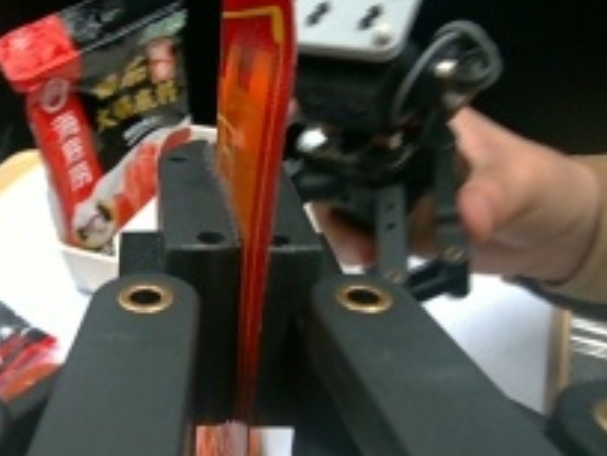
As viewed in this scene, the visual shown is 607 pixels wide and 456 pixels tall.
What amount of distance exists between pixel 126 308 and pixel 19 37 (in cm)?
37.6

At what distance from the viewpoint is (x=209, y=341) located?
0.089 metres

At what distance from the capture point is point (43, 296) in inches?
19.60

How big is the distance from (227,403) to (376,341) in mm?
29

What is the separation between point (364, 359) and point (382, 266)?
0.174 m

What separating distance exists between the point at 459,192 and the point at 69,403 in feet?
0.736

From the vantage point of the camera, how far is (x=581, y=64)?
3.090 ft

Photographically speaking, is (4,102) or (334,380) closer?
(334,380)

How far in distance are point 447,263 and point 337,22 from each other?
0.320 ft

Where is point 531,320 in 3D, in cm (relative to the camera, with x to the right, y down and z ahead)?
(15.6, 6.5, 49.5)

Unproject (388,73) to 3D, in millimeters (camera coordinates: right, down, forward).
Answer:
(29, -56, 244)

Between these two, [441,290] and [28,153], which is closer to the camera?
[441,290]

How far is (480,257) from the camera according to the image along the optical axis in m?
0.328

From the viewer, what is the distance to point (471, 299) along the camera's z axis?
0.511 metres

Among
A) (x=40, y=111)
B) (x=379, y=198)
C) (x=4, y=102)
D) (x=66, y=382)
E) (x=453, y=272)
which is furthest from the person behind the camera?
(x=4, y=102)

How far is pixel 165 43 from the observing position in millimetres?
476

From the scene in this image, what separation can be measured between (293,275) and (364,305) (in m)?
0.011

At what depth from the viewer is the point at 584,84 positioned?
37.55 inches

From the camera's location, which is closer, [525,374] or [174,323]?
[174,323]

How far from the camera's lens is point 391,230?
0.250 metres

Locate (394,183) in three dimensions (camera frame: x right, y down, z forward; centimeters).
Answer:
(3.3, -1.7, 26.1)

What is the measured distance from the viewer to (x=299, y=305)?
0.290 feet

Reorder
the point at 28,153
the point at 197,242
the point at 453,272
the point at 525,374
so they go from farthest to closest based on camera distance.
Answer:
the point at 28,153
the point at 525,374
the point at 453,272
the point at 197,242
